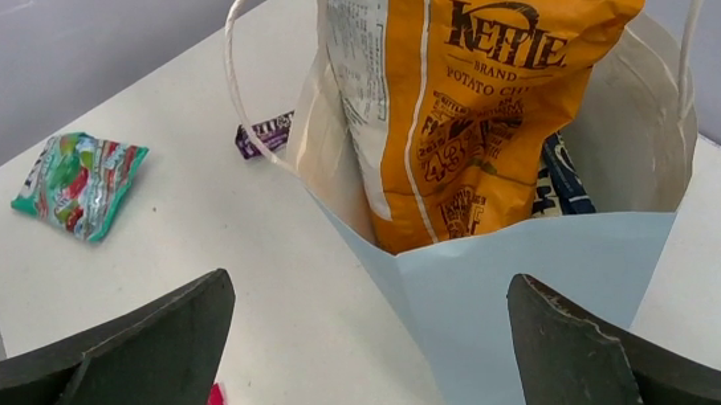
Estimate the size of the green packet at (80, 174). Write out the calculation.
True size ≈ 11.7 cm
Endpoints: (55, 227), (98, 139)
Size in the image = √((98 - 55)² + (227 - 139)²) = 98 px
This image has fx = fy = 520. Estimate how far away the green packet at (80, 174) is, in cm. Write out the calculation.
Distance from the camera = focal length × true size / size in the image = 520 × 11.7 / 98 = 62.1 cm
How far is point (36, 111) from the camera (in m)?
0.750
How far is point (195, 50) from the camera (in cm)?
78.0
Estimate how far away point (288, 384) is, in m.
0.471
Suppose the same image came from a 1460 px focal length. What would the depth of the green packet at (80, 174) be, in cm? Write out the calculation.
Distance from the camera = focal length × true size / size in the image = 1460 × 11.7 / 98 = 174.3 cm
